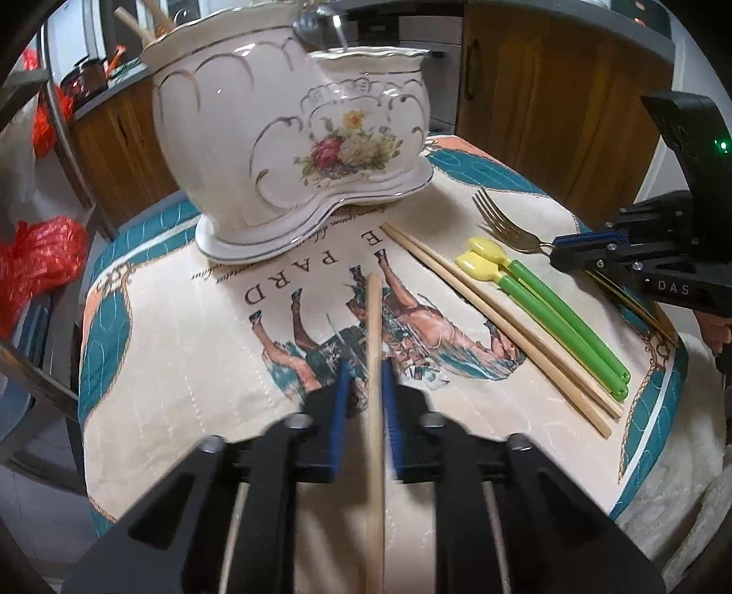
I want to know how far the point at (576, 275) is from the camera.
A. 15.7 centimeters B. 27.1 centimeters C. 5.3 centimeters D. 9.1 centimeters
A
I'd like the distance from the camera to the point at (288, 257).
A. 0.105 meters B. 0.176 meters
B
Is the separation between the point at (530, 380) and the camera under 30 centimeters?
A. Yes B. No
A
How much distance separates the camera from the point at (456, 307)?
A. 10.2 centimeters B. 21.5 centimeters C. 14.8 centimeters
C
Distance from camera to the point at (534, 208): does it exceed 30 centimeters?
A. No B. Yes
A
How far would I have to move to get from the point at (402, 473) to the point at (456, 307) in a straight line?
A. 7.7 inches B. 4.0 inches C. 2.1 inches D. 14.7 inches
B
